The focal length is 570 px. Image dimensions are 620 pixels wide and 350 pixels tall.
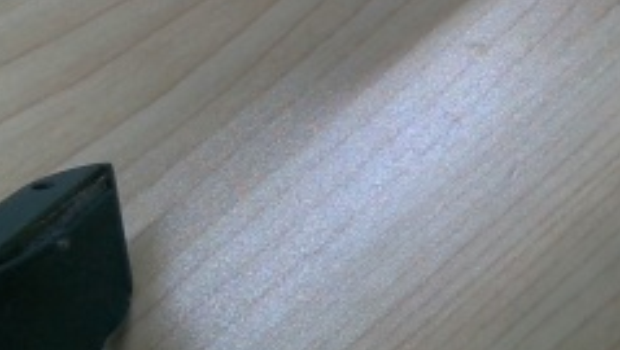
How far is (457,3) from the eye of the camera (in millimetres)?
122

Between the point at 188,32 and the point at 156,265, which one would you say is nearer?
the point at 156,265

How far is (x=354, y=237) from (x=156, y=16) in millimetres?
65

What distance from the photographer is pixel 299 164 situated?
108 mm

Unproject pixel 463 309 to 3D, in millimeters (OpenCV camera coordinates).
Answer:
(26, 23, 94)

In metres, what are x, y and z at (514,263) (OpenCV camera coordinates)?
(0.037, 0.016, 0.097)

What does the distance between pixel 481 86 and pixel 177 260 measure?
2.67 inches

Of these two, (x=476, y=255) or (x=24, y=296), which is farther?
(x=476, y=255)

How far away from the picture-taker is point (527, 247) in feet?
0.32

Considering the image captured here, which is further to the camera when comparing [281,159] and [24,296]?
[281,159]

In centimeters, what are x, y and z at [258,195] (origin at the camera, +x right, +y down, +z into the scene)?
(-0.9, 0.4, 10.6)

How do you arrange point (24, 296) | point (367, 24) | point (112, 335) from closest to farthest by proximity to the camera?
point (24, 296) → point (112, 335) → point (367, 24)

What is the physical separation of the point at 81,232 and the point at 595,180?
0.09 meters

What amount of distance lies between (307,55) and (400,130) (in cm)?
2.6

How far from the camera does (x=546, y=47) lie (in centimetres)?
11.5

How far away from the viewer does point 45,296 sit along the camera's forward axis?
71mm

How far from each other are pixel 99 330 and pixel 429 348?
0.169 feet

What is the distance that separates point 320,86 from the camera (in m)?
0.12

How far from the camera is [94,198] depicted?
0.08m

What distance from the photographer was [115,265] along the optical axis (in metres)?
0.09

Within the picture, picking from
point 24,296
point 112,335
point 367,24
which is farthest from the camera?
point 367,24

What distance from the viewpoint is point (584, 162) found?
0.10 m
